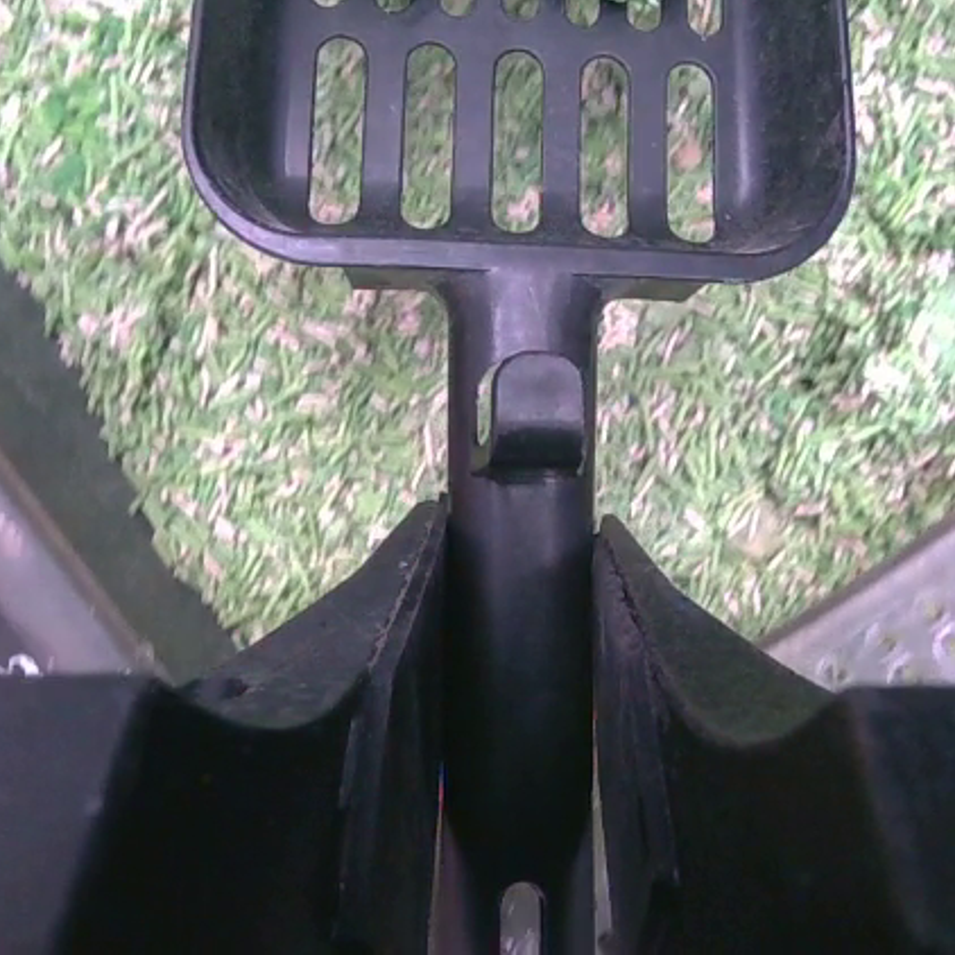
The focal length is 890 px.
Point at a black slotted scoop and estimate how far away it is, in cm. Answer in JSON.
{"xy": [526, 297], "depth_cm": 13.1}
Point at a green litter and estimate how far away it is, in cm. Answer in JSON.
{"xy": [797, 422], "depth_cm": 19.6}
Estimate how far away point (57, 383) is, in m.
0.197
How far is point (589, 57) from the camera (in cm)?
16.0
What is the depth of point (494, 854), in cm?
11.8
